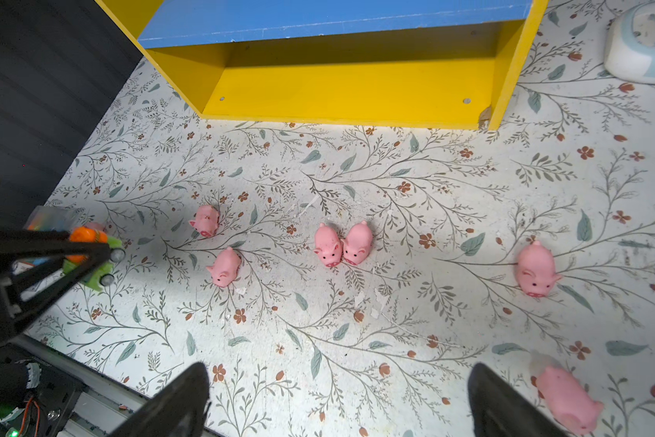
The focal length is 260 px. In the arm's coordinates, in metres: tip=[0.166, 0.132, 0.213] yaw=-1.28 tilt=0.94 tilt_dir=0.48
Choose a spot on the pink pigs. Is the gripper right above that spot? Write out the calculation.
Pink pigs: pixel (358, 241)
Going straight down, the gripper lands at: (385, 366)
Gap right in the image ≈ -0.018 m
Gap up in the image ≈ 0.124 m
Image right, in the arm's axes = (cos(yaw), sin(yaw)) = (cos(-1.28), sin(-1.28)) = (0.287, -0.958)
Image up, in the arm's axes = (-sin(yaw), cos(yaw)) = (0.958, 0.287)
Move = gap right · image right + gap up · image up = -0.018 · (0.287, -0.958) + 0.124 · (0.958, 0.287) = (0.114, 0.053) m
Target = tip + move = (0.166, 0.132) + (0.114, 0.053) = (0.280, 0.185) m
Length of the move = √(0.114² + 0.053²) = 0.126 m
Lined up (within 0.02 m)? 0.126 ≥ 0.02, so no
